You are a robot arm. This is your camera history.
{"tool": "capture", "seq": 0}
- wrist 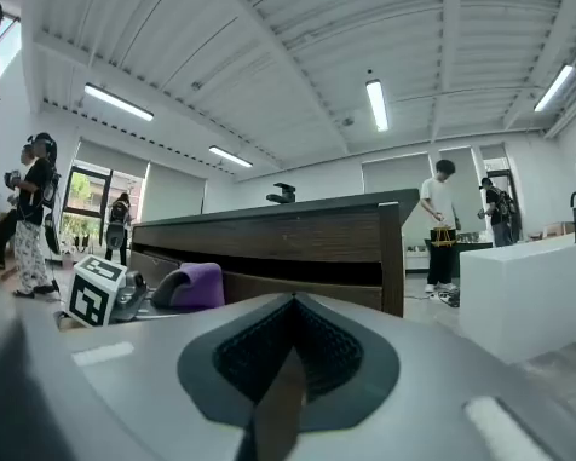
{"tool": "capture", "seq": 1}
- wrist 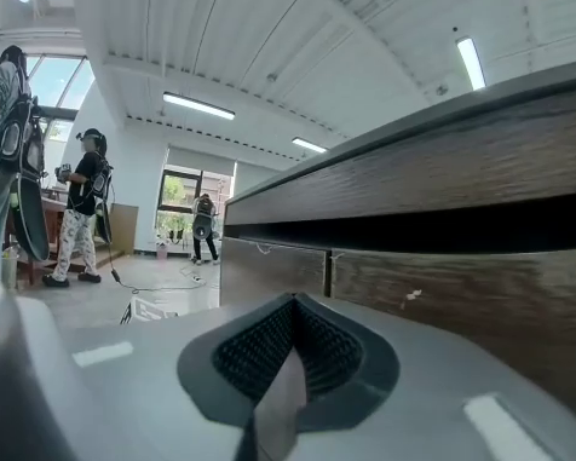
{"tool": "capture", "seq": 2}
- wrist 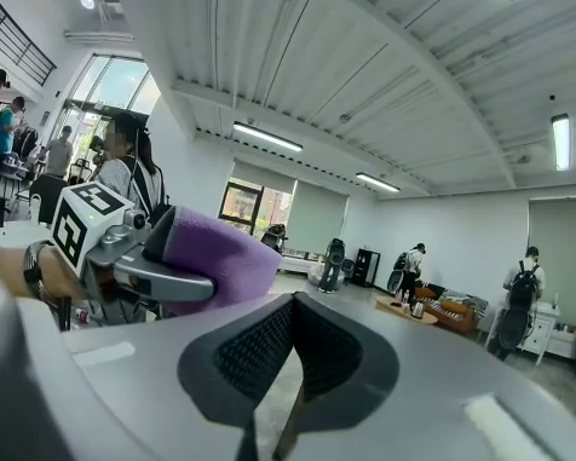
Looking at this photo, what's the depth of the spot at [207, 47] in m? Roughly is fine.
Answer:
approximately 1.4 m
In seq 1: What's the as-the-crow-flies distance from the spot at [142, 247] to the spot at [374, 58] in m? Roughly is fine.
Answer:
approximately 5.4 m
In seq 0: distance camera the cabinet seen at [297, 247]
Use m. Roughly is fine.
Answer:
approximately 0.2 m
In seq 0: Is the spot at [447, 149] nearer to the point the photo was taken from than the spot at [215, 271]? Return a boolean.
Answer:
false
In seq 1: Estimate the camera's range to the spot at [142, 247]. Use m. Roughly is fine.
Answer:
approximately 3.5 m
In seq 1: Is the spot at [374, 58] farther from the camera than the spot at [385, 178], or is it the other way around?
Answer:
the spot at [374, 58]
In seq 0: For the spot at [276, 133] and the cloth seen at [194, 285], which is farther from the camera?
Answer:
the spot at [276, 133]
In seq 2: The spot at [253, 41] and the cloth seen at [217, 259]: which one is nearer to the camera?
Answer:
the cloth seen at [217, 259]
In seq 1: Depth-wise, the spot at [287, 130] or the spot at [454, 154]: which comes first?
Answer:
the spot at [454, 154]
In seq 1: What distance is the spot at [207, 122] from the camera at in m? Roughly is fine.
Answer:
approximately 3.4 m
